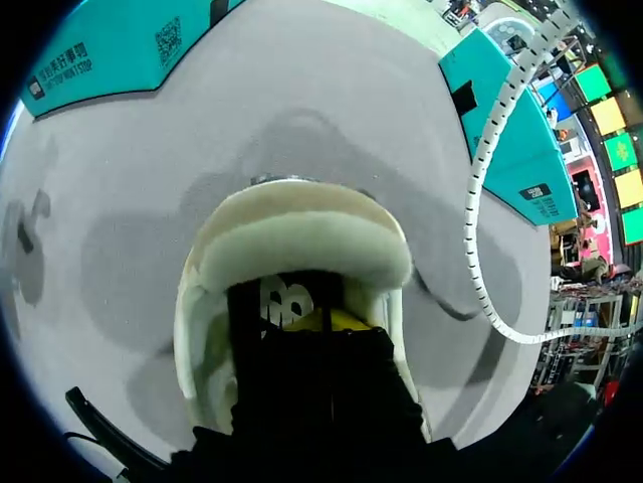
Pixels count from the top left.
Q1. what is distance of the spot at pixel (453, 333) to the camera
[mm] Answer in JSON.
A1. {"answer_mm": 189}

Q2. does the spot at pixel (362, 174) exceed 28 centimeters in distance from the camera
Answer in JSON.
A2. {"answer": false}

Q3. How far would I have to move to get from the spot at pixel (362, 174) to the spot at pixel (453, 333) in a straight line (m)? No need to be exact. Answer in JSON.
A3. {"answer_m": 0.20}

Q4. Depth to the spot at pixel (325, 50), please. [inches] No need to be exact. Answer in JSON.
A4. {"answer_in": 8}

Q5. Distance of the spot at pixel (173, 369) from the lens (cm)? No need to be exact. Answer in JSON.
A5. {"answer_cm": 10}

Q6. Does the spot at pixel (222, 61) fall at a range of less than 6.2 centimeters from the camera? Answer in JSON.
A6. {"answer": false}

